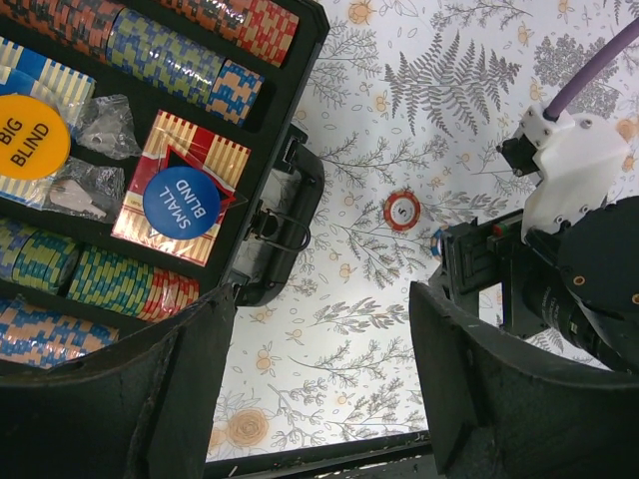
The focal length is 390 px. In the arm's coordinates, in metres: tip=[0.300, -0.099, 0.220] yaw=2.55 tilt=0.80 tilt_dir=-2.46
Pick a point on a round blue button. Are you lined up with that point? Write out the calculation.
Round blue button: at (181, 200)
Where the gripper would land if lowered straight down: (257, 241)
Gap right in the picture ~ -0.055 m
Gap up in the picture ~ 0.034 m
Picture right, in the arm's axes = (cos(yaw), sin(yaw)) = (cos(2.55), sin(2.55)) = (-0.830, 0.558)
Picture up, in the arm's axes = (-sin(yaw), cos(yaw)) = (-0.558, -0.830)
Move = gap right * picture right + gap up * picture up = -0.055 * (-0.830, 0.558) + 0.034 * (-0.558, -0.830) = (0.027, -0.059) m
Target = tip + move = (0.300, -0.099) + (0.027, -0.059) = (0.327, -0.158) m
Distance to move = sqrt(0.027**2 + (-0.059)**2) = 0.065 m
Lined up (within 0.02 m)? 0.065 >= 0.02, so no
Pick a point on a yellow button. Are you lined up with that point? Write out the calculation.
Yellow button: at (34, 134)
Where the gripper would land if lowered straight down: (257, 241)
Gap right in the picture ~ -0.136 m
Gap up in the picture ~ 0.073 m
Picture right, in the arm's axes = (cos(yaw), sin(yaw)) = (cos(2.55), sin(2.55)) = (-0.830, 0.558)
Picture up, in the arm's axes = (-sin(yaw), cos(yaw)) = (-0.558, -0.830)
Move = gap right * picture right + gap up * picture up = -0.136 * (-0.830, 0.558) + 0.073 * (-0.558, -0.830) = (0.072, -0.136) m
Target = tip + move = (0.300, -0.099) + (0.072, -0.136) = (0.372, -0.235) m
Distance to move = sqrt(0.072**2 + (-0.136)**2) = 0.154 m
Lined up (within 0.02 m)? 0.154 >= 0.02, so no
